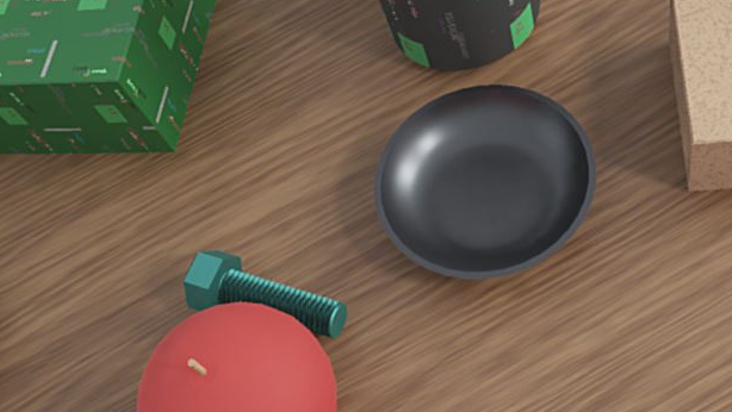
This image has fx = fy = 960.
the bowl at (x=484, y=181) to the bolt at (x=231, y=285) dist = 12.0 cm.
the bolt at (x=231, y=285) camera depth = 41.4 cm.
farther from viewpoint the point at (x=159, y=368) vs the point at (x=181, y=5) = The point at (x=181, y=5).
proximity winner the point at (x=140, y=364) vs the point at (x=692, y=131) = The point at (x=692, y=131).
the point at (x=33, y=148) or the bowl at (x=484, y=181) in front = The bowl at (x=484, y=181).
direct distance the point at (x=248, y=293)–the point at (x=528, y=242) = 12.1 cm.
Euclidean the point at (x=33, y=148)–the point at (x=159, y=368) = 19.6 cm.
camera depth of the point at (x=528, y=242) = 40.4 cm.
